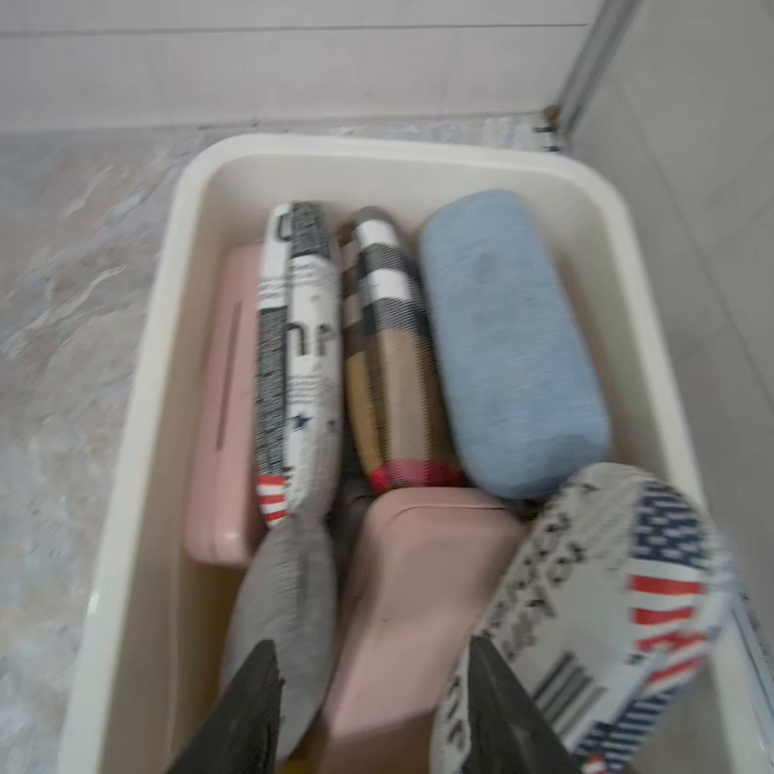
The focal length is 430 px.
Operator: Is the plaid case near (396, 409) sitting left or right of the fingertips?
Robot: Right
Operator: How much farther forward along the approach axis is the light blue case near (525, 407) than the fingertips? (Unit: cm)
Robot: 9.9 centimetres
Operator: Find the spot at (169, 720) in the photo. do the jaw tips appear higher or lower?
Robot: Higher
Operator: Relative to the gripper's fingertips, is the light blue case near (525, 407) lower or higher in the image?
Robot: Higher
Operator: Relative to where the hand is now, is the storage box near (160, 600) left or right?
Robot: Left
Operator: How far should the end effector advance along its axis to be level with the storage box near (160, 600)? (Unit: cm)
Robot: 7.0 centimetres
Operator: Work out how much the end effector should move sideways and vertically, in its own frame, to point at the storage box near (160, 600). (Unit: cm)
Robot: 9.0 centimetres to the left; 6.4 centimetres down
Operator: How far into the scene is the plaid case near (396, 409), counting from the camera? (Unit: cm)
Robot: 19.6 centimetres
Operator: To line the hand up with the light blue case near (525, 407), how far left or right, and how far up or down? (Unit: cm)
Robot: 6.4 centimetres to the right; 0.9 centimetres up
